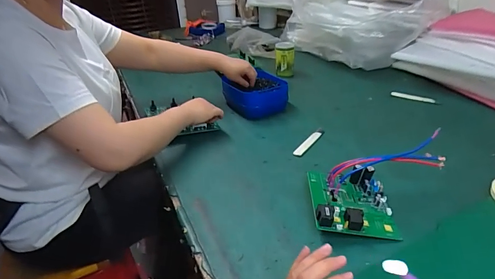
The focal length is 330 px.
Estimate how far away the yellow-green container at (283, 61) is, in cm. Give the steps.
Opposite edges: (284, 41), (284, 77)
Physical span ~ 13.0 cm
Span in the image = 77 - 41 = 36 px
Distance from the camera = focal length * physical span / span in the image = 330 * 13.0 / 36 = 119.2 cm
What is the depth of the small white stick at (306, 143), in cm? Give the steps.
Opposite edges: (295, 156), (321, 130)
Physical span ~ 8.9 cm
Span in the image = sqrt((321 - 295)**2 + (156 - 130)**2) = 37 px
Distance from the camera = focal length * physical span / span in the image = 330 * 8.9 / 37 = 79.4 cm
